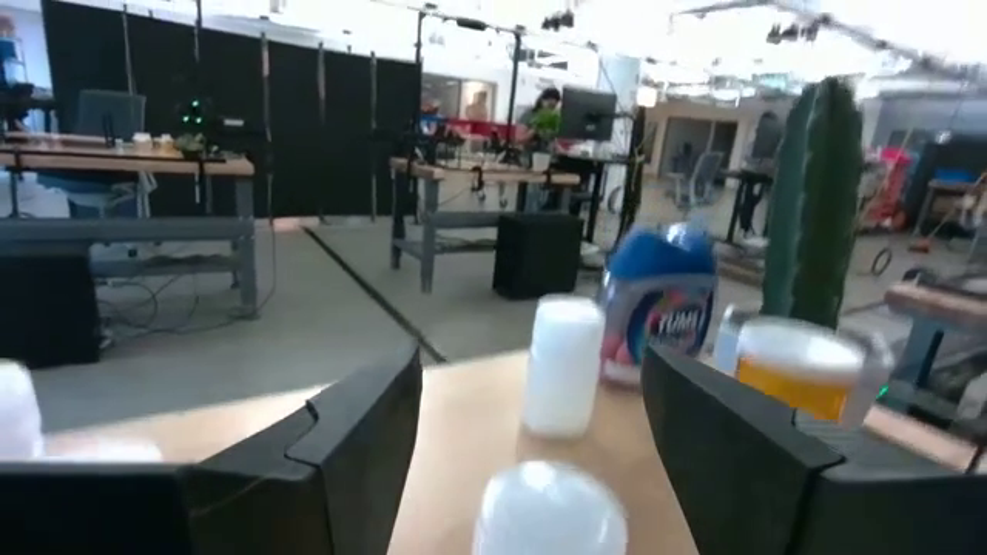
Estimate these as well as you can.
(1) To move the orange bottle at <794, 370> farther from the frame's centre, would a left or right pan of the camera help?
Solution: Left
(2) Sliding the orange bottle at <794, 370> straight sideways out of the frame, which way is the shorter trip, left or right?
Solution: Right
